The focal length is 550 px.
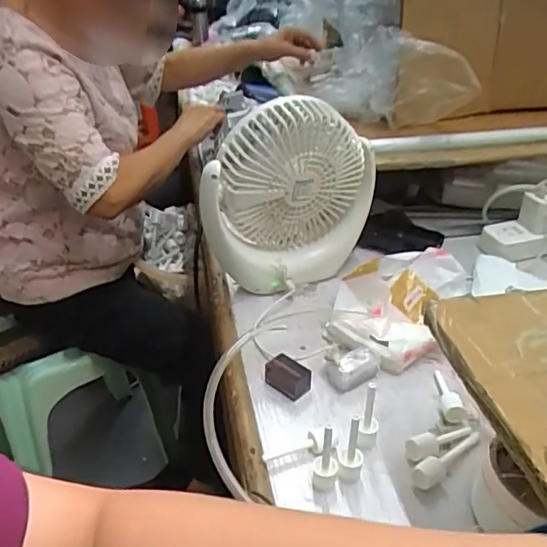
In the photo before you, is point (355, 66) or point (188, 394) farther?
point (188, 394)

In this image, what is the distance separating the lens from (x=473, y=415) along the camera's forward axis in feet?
1.605

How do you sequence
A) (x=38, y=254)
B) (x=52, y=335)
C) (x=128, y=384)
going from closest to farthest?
(x=38, y=254) → (x=52, y=335) → (x=128, y=384)

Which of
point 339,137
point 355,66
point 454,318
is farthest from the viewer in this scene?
point 355,66

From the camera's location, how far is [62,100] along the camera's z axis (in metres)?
0.742

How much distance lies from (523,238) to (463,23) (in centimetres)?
28.4

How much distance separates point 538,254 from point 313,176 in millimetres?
328

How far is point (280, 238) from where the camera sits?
62.7cm

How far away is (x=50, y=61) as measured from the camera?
0.737 m

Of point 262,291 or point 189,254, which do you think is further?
point 189,254

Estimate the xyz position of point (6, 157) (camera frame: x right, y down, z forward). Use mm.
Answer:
(-387, -169, 801)

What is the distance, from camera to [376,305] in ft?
1.852

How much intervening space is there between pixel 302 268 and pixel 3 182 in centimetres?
49.6

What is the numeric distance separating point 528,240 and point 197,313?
1.831 ft

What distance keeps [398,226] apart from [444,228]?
0.241ft

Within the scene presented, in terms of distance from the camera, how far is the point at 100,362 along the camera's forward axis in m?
0.977

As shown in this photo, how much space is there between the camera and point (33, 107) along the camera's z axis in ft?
2.392

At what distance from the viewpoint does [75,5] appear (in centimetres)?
70.6

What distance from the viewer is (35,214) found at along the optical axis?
0.863 m

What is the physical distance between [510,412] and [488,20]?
62.3cm

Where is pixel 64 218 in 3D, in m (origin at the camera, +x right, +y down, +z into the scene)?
(-0.333, -0.088, 0.877)

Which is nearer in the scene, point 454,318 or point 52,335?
point 454,318

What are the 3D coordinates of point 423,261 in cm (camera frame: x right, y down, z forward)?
(15.8, -1.3, 58.0)
